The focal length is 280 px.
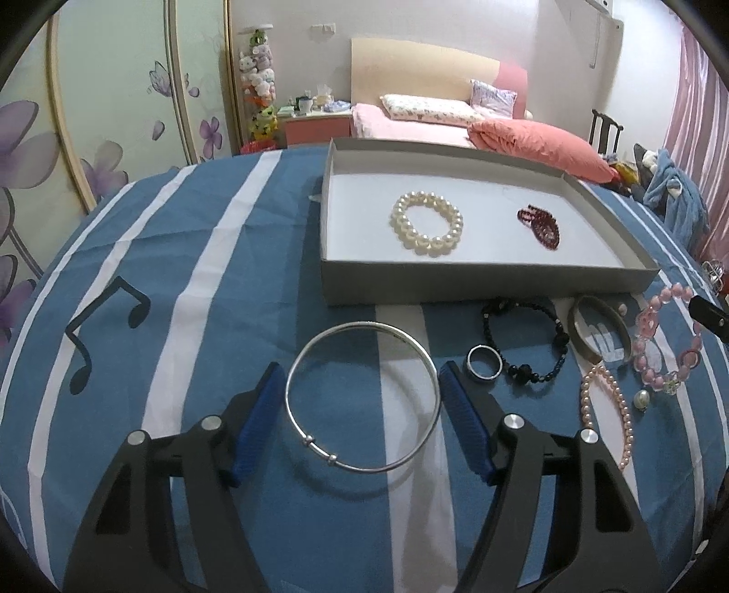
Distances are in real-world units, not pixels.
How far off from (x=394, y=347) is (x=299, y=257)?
93 mm

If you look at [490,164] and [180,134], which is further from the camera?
[180,134]

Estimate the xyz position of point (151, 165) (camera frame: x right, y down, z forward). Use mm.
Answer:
(-885, -550, 820)

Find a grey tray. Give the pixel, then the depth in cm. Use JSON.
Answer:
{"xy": [477, 285], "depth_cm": 15.4}

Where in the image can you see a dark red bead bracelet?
(539, 226)

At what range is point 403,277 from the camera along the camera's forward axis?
0.479 feet

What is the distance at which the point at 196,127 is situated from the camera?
43.87 inches

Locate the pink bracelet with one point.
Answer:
(667,338)

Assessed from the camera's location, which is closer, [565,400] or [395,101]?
[565,400]

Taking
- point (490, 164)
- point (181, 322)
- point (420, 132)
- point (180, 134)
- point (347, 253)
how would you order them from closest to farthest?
point (181, 322) < point (347, 253) < point (490, 164) < point (180, 134) < point (420, 132)

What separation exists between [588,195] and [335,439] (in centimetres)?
39.2

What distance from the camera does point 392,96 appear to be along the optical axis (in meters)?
1.613

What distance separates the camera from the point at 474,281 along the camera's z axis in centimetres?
15.1

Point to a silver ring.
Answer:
[483, 363]

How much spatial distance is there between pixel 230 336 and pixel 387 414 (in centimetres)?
9.6

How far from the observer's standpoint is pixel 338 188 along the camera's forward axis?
10.06 inches

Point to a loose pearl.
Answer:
[641,398]

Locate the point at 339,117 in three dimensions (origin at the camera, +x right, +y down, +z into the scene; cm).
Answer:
(-16.0, -117.6, 155.9)

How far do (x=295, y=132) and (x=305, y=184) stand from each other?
1.715 meters

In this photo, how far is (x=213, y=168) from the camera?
309 millimetres

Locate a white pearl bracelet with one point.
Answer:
(426, 223)

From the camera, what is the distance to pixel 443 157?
0.288 m

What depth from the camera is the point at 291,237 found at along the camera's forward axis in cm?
20.6
